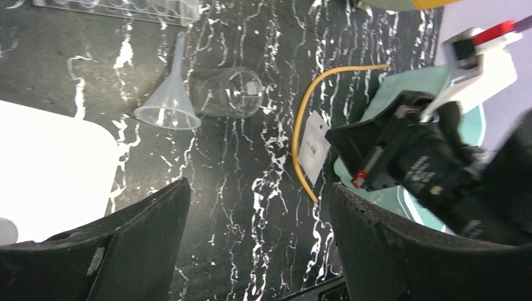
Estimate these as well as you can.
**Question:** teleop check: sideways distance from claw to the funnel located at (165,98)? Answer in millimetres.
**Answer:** It's 92 millimetres to the left.

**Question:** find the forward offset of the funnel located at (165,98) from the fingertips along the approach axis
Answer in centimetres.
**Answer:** Approx. 13 centimetres.

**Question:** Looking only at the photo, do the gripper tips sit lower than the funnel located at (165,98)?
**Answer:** Yes.

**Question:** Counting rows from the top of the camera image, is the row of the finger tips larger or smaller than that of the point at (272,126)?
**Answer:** The row number is larger for the finger tips.

